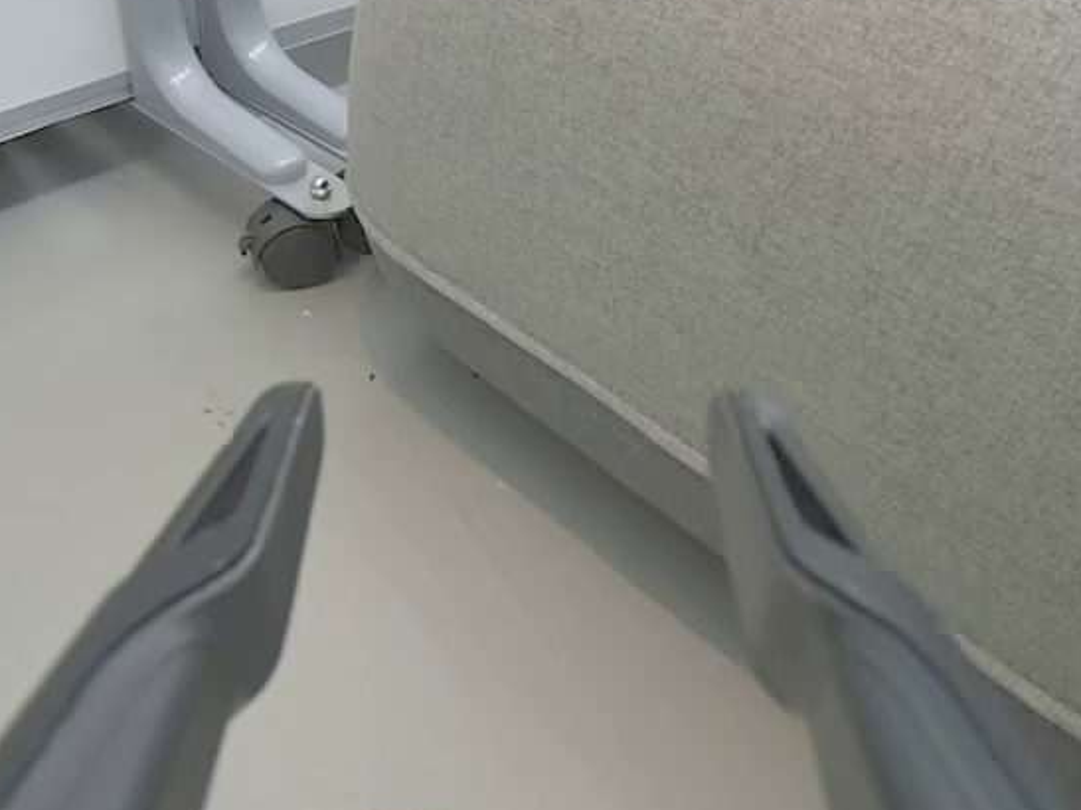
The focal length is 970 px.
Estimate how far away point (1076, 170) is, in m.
0.267
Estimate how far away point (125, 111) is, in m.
0.750
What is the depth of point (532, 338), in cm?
44.3
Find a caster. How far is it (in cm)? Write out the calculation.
Position in the image: (297, 245)
Edge pixels: (243, 231), (339, 268)
Apparent span = √((339 − 243)² + (268 − 231)²) = 103 px
Real span ≈ 6.4 cm
Depth = focal length × real span ÷ apparent span = 970 × 6.4 ÷ 103 = 60.3 cm
